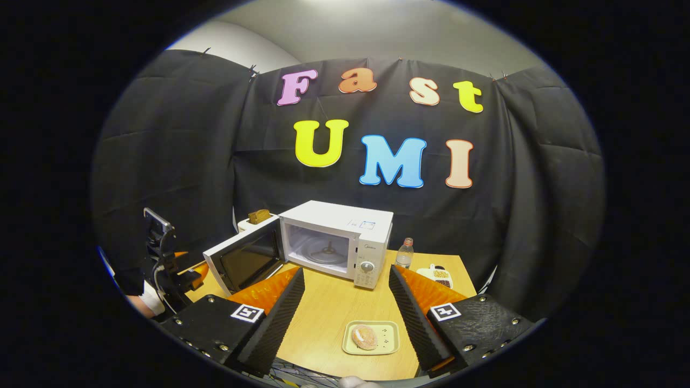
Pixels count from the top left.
**How far is it from the bottle @ (x=403, y=252) over to the compartment dish @ (x=439, y=276)?
(1) 234 mm (2) 72 mm (3) 107 mm (4) 158 mm**
1

**How far is it from the spot at (x=415, y=263) over to the microwave @ (x=345, y=231)?
(1) 1206 mm (2) 422 mm (3) 713 mm**
2

**How far is it from the spot at (x=420, y=315) over to the spot at (x=300, y=203)?
(1) 990 mm (2) 9009 mm (3) 4314 mm (4) 2066 mm**
1

**How far is it from the spot at (x=311, y=164) over to the spot at (x=404, y=282)?
(1) 563 mm (2) 909 mm (3) 349 mm (4) 1468 mm**
2

